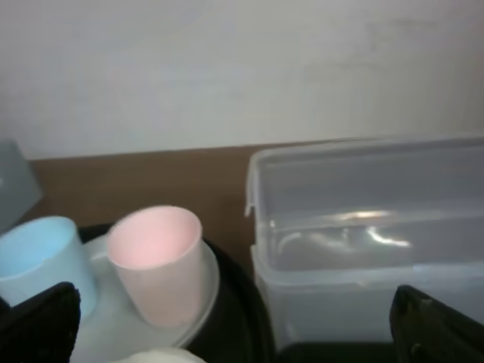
Range to the pink cup at (153, 242)? Answer: The camera is 30.1 centimeters from the pink cup at (153, 242).
Is the blue cup at (35, 270) found on the right side of the jaws from the camera's view? (yes/no) Answer: No.
Does the end effector need a leftward or rightward shift to align with the pink cup at (153, 242)? Answer: Left.
how far ahead of the gripper tips is the blue cup at (35, 270) along its axis Answer: 12.1 centimeters forward.
